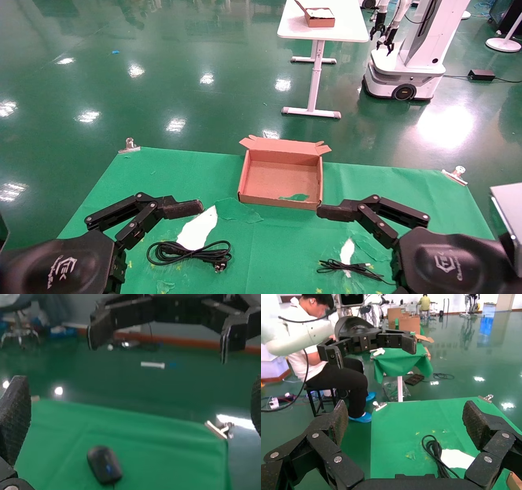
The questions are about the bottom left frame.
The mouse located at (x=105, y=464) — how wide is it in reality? 5.9 centimetres.
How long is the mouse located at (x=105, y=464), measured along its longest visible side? 9.0 centimetres.
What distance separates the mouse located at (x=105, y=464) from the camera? 70.9 centimetres.
